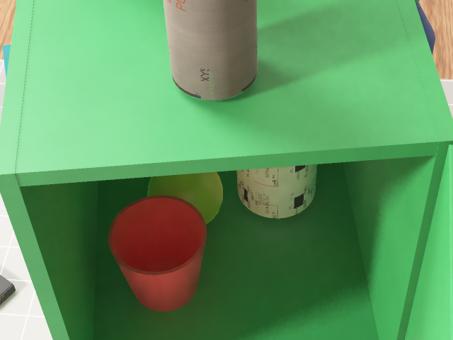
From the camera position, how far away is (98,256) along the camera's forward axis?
83.0 cm

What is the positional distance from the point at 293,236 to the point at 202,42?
14.40 inches

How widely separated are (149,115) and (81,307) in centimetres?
23.9

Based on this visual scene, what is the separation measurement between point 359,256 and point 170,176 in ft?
0.611

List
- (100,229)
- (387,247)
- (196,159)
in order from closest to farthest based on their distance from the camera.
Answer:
(196,159) → (387,247) → (100,229)

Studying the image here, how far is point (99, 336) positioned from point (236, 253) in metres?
0.145

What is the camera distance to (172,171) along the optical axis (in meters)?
0.520

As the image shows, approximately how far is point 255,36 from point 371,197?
10.43 inches

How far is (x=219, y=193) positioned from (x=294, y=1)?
0.259m

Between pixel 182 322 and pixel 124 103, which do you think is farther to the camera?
pixel 182 322

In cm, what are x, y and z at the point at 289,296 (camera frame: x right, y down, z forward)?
(5.5, 11.1, 79.5)

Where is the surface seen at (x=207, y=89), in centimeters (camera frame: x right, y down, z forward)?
(-1.1, -4.7, 53.2)

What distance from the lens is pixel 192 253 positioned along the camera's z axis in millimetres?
798

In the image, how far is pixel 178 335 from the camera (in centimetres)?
77.3

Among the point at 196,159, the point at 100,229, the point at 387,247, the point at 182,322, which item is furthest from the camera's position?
the point at 100,229

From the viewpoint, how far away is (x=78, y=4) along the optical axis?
23.95 inches

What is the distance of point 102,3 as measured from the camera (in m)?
0.608

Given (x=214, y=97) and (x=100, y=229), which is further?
(x=100, y=229)

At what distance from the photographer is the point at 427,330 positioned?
539mm

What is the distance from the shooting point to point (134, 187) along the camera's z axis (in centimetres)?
88.2

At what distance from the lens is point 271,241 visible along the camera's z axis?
83.4 cm

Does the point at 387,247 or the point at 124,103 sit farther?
the point at 387,247

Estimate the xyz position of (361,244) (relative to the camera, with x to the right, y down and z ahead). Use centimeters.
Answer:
(12.2, 6.7, 81.9)
